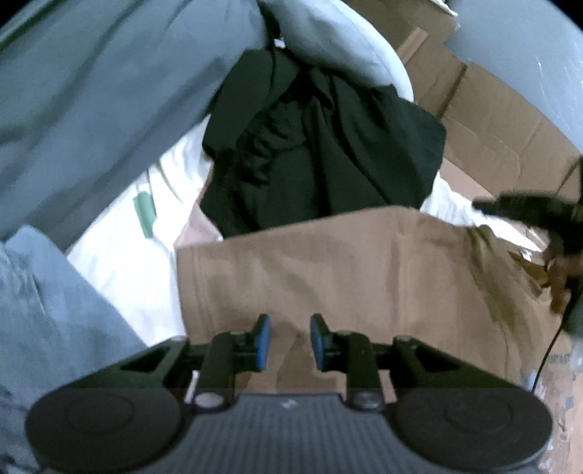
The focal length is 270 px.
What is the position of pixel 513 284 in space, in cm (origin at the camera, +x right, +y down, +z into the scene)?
(28.6, 3.8, 25.2)

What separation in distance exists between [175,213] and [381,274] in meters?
0.188

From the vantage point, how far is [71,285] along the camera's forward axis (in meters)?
0.118

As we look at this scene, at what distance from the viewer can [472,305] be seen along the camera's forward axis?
0.737 feet

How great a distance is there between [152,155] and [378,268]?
0.232 meters

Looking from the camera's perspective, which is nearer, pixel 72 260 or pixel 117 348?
pixel 117 348

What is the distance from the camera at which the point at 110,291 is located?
18.3cm

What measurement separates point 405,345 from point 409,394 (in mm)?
32

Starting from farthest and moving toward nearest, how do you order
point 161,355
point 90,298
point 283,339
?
point 283,339 → point 90,298 → point 161,355

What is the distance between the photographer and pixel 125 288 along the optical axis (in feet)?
0.613

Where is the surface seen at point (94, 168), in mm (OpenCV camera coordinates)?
(-162, -72, 174)

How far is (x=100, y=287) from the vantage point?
0.182m

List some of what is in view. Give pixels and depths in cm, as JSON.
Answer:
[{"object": "brown garment", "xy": [364, 269], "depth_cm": 20.8}]

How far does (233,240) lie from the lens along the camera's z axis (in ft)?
0.677

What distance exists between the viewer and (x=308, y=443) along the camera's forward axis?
0.145 feet

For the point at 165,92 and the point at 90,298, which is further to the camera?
the point at 165,92

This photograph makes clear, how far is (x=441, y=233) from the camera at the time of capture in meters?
0.255

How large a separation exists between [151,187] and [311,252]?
0.555 ft
